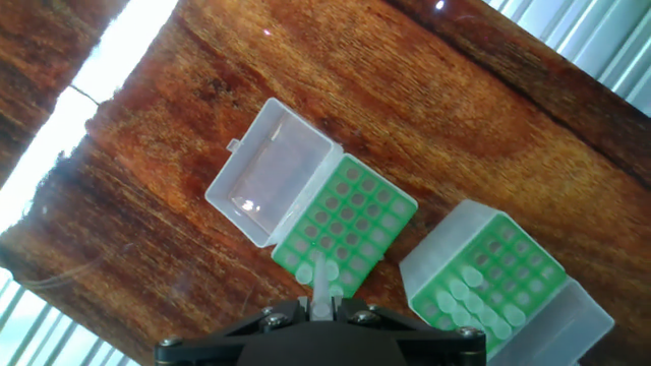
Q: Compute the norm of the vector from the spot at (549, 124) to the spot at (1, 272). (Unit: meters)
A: around 0.593 m
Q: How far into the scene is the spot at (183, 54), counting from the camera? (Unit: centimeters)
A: around 46.1 cm
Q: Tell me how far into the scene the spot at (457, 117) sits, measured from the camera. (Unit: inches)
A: around 17.3 in
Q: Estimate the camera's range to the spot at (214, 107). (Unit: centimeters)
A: around 46.3 cm
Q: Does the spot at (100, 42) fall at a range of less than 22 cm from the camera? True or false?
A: false
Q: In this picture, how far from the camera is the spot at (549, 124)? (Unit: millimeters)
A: around 433 mm
